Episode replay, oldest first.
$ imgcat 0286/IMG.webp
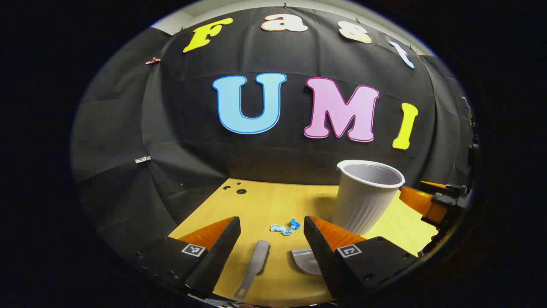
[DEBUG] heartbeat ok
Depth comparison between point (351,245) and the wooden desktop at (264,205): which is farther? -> The wooden desktop at (264,205).
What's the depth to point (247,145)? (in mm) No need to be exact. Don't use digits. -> Six hundred fifty-five millimetres.
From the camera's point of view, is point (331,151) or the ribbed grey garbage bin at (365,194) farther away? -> Point (331,151).
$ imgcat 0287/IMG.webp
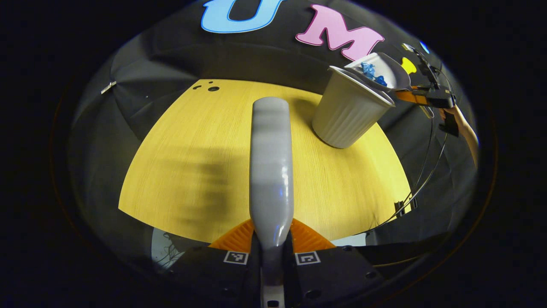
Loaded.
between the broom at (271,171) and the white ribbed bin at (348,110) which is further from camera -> The white ribbed bin.
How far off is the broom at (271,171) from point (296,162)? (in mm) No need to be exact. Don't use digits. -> Two hundred seventy-four millimetres.
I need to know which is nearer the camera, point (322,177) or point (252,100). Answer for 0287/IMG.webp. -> Point (322,177).
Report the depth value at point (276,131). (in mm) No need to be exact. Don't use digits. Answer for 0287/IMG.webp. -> One hundred twenty-two millimetres.
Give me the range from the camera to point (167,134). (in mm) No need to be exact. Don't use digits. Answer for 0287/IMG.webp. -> Three hundred forty-one millimetres.
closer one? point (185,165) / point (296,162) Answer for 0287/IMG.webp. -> Point (185,165).
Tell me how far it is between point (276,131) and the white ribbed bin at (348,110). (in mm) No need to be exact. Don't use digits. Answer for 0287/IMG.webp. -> Three hundred one millimetres.
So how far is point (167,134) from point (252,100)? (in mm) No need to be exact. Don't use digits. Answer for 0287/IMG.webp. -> Three hundred sixty-six millimetres.
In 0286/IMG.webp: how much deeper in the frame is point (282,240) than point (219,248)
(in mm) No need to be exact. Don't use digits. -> Two hundred eighty-two millimetres.
